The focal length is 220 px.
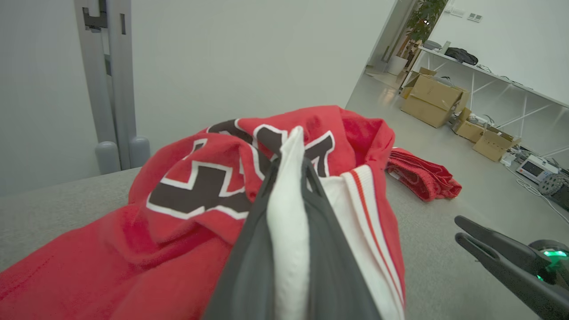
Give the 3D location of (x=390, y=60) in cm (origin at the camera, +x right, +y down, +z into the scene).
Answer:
(214.7, -187.8, 436.2)

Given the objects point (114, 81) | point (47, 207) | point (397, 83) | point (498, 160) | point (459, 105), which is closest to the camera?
point (47, 207)

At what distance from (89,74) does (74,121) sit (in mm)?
99

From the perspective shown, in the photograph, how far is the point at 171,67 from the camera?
466 millimetres

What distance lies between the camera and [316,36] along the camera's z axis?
2.294 feet

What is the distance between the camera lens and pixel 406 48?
425.3 cm

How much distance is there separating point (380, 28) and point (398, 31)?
4049 mm

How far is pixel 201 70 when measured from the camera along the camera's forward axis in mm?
513

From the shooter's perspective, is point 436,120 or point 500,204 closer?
point 500,204

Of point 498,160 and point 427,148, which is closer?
point 427,148

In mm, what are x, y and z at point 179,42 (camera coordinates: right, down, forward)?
(-220, -233, 447)

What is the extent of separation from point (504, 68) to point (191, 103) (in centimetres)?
356.5

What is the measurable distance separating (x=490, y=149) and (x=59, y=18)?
295.3 cm

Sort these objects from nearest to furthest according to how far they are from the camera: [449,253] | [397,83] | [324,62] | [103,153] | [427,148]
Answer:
[449,253] < [103,153] < [324,62] < [427,148] < [397,83]

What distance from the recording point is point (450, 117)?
96.48 inches

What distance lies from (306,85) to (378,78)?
359.4 centimetres

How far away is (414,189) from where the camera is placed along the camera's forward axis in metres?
0.409

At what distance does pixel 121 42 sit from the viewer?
1.259ft

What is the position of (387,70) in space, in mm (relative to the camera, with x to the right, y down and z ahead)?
(2131, -1709, 4470)

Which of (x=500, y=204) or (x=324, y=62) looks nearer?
(x=324, y=62)

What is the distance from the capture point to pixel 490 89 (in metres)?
2.605

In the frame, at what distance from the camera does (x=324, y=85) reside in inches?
34.81

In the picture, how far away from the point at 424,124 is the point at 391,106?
0.425 meters
